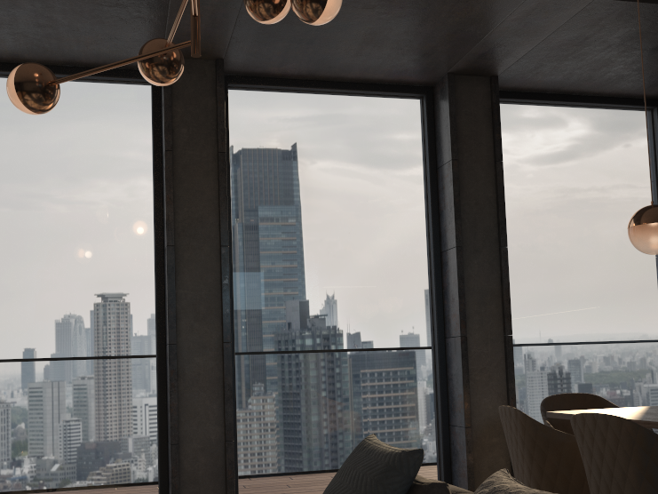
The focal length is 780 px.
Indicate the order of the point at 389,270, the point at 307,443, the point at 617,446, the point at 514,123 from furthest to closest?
the point at 514,123 → the point at 389,270 → the point at 307,443 → the point at 617,446

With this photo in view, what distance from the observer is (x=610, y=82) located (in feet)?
19.0

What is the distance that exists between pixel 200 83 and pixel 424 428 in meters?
2.74

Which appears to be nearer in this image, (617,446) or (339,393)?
(617,446)

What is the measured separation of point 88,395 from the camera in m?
4.82

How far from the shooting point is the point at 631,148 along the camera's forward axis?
6118mm

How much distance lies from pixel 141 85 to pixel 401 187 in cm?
189

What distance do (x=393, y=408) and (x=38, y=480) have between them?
233cm

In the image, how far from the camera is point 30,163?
496cm

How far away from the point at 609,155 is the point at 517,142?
77 centimetres

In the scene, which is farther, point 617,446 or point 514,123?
point 514,123

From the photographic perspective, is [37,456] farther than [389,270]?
No

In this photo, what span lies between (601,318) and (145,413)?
3.36 m

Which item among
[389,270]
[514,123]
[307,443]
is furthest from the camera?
[514,123]

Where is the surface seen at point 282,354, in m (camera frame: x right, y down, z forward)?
(-0.31, 0.71, 5.18)

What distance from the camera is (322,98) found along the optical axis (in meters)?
5.53

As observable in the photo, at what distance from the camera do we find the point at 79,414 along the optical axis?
479 cm

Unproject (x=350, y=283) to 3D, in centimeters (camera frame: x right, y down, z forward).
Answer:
(15, 25, 537)

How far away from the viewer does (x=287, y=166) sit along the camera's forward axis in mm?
5387

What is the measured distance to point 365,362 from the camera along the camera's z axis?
531cm

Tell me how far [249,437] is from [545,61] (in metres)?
3.17

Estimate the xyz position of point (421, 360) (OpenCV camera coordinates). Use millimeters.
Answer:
(642, 787, 5418)

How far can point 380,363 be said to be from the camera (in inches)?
210
